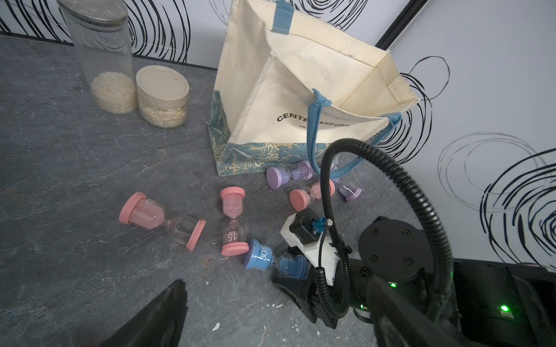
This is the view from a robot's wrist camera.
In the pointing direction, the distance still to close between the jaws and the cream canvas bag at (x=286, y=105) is 241 mm.
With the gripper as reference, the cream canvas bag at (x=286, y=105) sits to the right.
